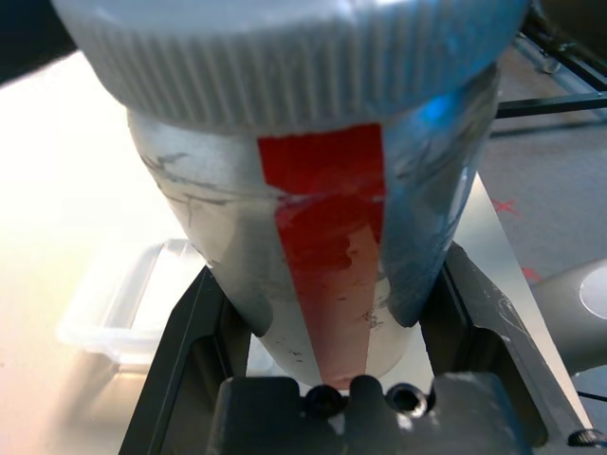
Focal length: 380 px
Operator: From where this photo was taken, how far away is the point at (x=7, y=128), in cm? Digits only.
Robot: 34.6
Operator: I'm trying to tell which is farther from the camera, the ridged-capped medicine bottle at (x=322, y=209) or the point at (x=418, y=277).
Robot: point at (x=418, y=277)
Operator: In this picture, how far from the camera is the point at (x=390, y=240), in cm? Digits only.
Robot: 6.2
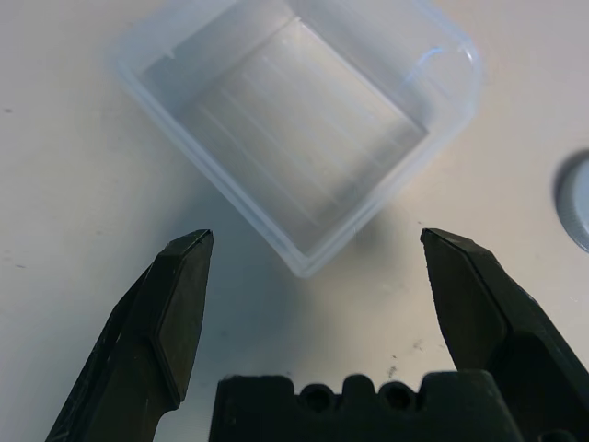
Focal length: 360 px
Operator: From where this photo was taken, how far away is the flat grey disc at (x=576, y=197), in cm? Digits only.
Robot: 15.4
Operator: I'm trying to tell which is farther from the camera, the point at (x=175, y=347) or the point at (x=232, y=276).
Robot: point at (x=232, y=276)
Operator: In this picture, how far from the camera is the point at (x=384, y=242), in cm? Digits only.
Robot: 15.6
